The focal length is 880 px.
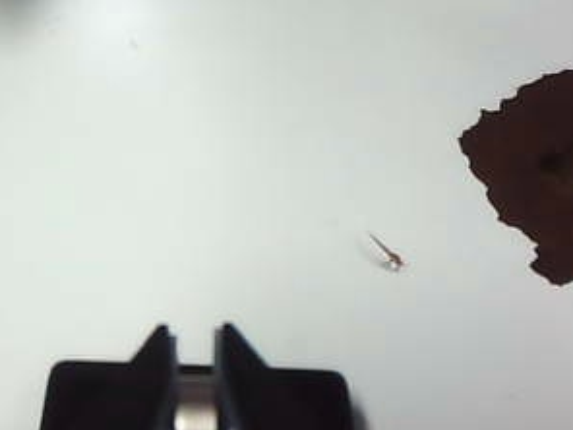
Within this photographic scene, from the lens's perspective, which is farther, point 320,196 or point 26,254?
point 320,196

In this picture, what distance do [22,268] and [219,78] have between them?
8.1cm

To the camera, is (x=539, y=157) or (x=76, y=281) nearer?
(x=76, y=281)

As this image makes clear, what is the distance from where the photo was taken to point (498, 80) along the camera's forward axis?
0.811ft

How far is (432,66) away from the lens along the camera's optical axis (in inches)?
9.78

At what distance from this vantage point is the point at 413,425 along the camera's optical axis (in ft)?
0.554

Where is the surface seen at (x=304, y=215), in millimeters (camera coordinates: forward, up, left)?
(201, 0, -4)

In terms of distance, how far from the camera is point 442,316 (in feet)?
0.611

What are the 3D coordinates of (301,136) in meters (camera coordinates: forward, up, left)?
(0.220, 0.019, -0.004)

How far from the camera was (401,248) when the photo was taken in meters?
0.197

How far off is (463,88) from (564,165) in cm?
3.5

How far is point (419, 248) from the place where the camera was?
7.79 inches

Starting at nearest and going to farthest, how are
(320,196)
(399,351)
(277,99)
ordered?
(399,351), (320,196), (277,99)

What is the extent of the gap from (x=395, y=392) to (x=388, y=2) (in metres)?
0.140

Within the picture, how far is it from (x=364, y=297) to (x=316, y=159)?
1.64 inches

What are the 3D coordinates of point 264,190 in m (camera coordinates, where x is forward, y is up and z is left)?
(0.205, 0.006, 0.005)

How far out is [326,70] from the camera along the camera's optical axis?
0.241 m

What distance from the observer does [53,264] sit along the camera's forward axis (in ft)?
0.600

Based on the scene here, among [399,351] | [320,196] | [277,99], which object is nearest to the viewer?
[399,351]

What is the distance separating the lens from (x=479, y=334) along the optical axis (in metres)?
0.185

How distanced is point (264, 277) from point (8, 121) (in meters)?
0.079

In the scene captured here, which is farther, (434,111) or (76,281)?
(434,111)

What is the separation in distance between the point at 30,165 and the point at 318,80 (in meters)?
0.081
